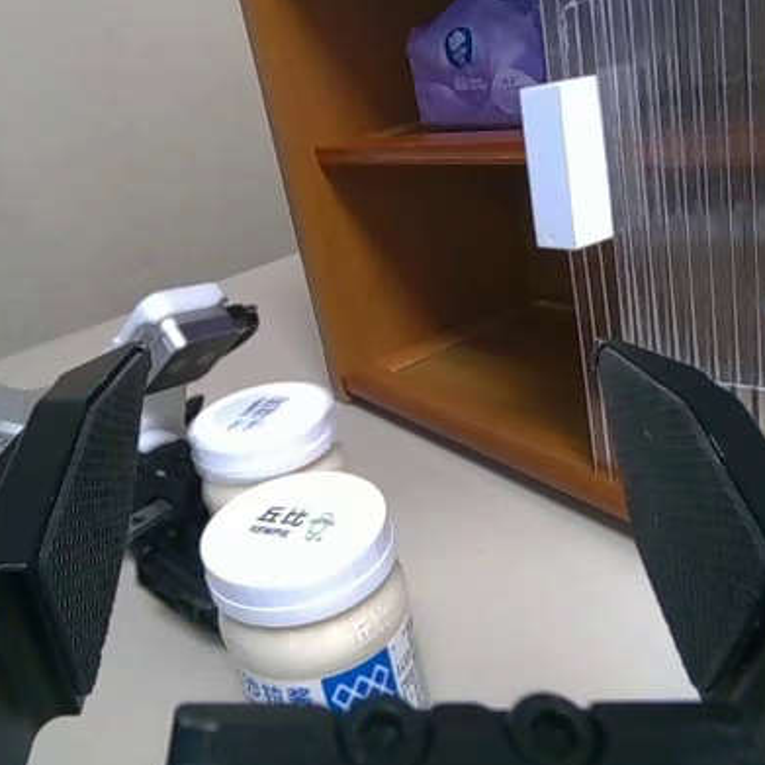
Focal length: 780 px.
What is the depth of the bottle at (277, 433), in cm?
28.8
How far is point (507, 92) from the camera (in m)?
0.35
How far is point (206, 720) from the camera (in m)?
0.06
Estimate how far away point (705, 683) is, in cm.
7.6
